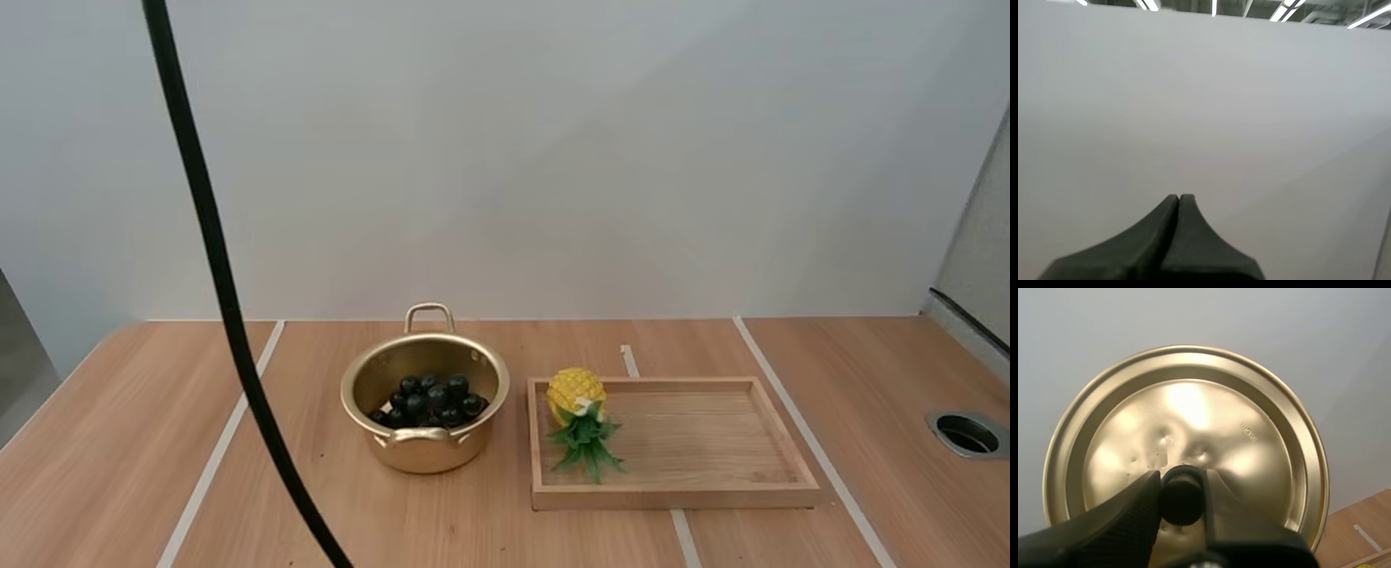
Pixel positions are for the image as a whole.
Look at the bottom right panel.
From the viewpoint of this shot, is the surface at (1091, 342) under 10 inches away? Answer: No
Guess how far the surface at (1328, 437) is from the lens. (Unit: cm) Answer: 54.8
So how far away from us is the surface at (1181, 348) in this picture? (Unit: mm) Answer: 136
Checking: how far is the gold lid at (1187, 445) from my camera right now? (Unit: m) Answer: 0.141
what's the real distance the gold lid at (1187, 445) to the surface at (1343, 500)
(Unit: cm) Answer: 67.7
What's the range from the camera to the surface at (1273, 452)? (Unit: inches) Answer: 5.6
